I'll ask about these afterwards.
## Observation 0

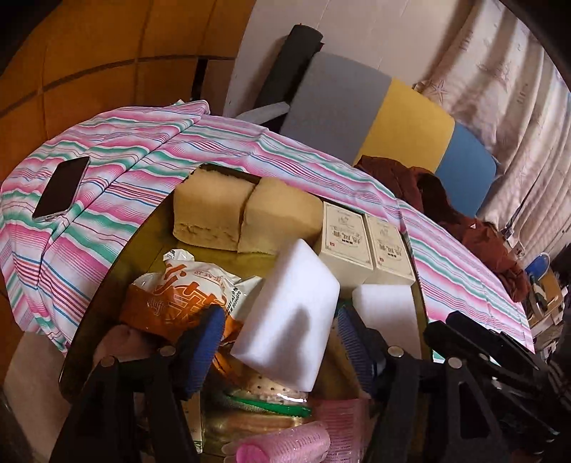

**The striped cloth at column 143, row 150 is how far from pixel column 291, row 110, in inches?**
31.4 inches

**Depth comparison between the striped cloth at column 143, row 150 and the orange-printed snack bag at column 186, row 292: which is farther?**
the striped cloth

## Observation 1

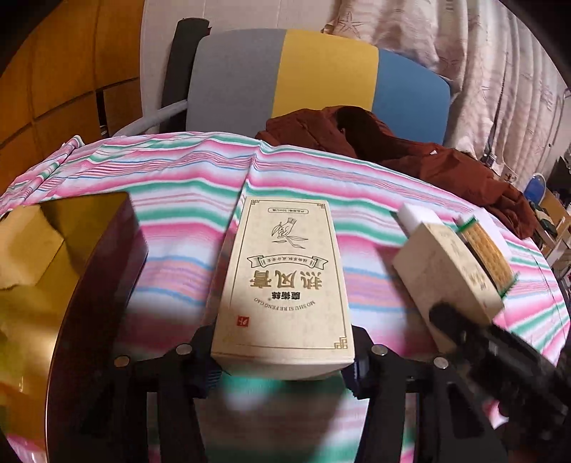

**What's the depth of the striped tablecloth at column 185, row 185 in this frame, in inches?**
8.3 inches

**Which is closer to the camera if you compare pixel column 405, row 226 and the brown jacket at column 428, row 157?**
pixel column 405, row 226

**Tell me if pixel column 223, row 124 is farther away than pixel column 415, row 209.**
yes

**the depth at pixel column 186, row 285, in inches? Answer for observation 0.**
4.9 inches

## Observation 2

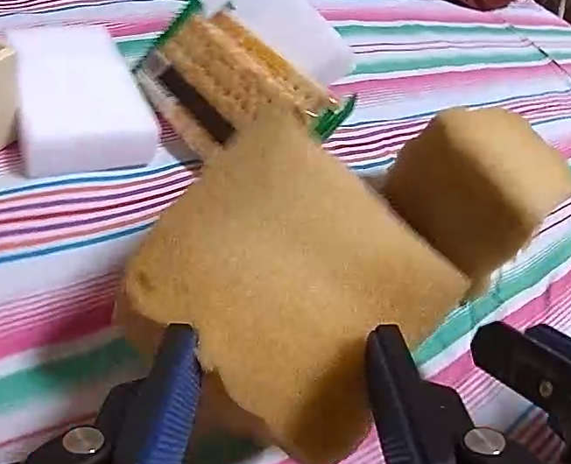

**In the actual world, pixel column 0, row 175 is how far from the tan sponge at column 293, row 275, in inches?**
5.9 inches

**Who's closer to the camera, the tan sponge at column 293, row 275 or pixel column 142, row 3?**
the tan sponge at column 293, row 275

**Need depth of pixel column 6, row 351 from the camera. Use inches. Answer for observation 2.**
6.3 inches

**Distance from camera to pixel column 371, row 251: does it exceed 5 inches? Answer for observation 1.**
yes

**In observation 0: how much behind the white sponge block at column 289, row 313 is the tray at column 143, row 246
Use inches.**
1.2 inches

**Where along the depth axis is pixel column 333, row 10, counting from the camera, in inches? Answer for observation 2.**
15.8 inches

